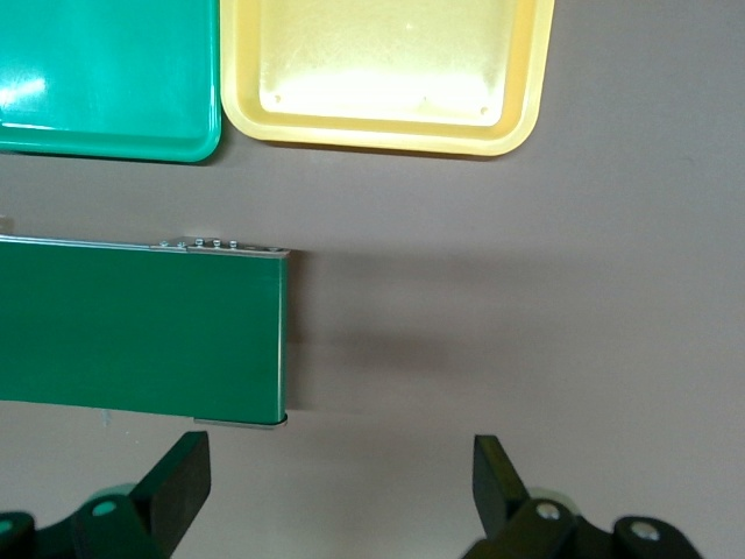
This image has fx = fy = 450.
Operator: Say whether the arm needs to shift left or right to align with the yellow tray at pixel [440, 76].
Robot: Right.
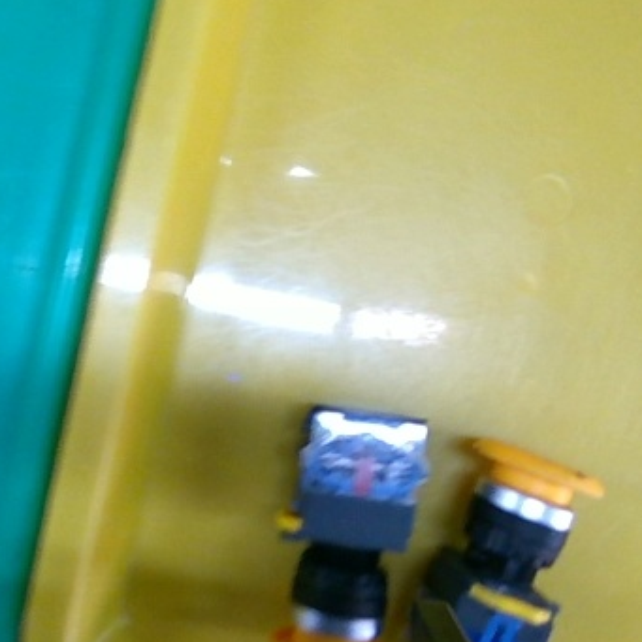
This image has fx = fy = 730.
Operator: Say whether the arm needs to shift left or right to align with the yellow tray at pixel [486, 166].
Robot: Right.
